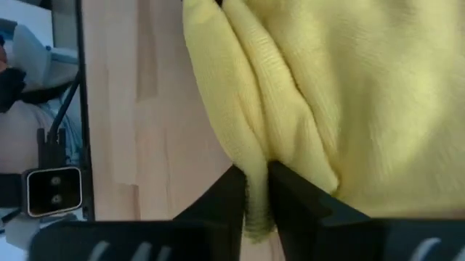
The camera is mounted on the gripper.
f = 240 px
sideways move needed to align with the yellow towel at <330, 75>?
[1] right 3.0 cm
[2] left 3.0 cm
1
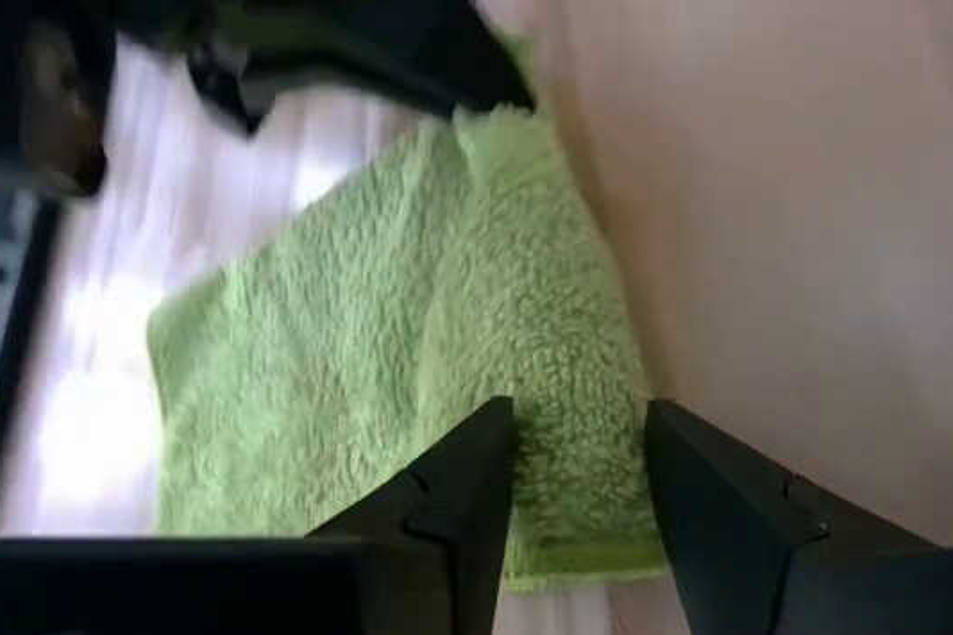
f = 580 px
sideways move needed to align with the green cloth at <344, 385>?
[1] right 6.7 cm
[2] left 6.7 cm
2
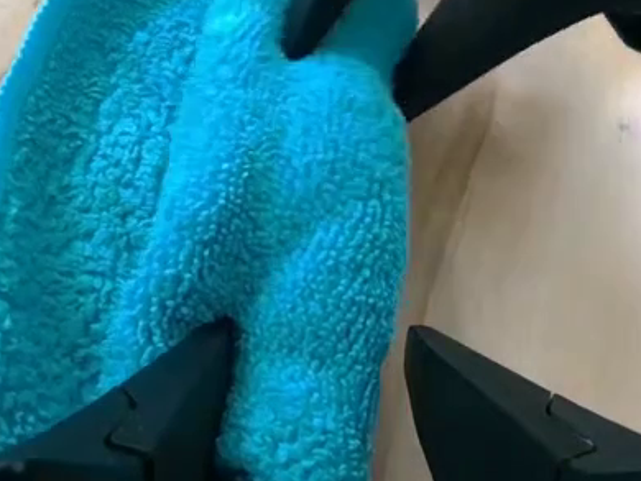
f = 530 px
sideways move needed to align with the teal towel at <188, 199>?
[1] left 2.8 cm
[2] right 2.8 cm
1
